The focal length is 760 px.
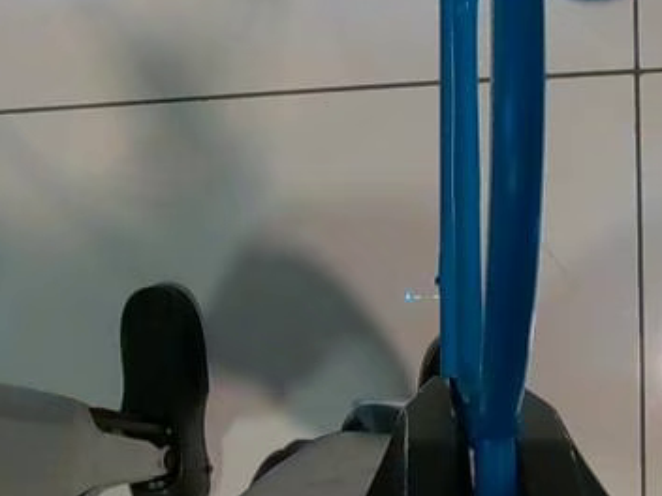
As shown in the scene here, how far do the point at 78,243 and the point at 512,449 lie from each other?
637 mm

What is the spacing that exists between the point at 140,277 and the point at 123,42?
195mm

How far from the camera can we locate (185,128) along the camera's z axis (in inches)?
25.34

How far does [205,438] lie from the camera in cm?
64.1

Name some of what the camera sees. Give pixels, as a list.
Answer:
- blue hanger [474,171]

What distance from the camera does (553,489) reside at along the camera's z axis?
74 mm

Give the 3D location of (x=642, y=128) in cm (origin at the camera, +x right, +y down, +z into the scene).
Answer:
(23.4, -9.0, 55.4)

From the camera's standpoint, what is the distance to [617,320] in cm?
55.8

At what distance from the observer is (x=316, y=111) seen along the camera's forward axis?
0.615 m

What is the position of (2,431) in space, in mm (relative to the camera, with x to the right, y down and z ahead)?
(-168, 95, 401)

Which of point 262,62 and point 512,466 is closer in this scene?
point 512,466

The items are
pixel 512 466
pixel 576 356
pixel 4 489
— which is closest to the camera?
pixel 512 466

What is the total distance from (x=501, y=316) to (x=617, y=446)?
1.795ft

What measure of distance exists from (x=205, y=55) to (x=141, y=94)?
2.56 inches

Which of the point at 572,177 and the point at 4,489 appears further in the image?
the point at 572,177

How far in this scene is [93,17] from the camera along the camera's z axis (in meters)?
0.663

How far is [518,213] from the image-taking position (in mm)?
65

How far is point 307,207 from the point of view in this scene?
619 millimetres
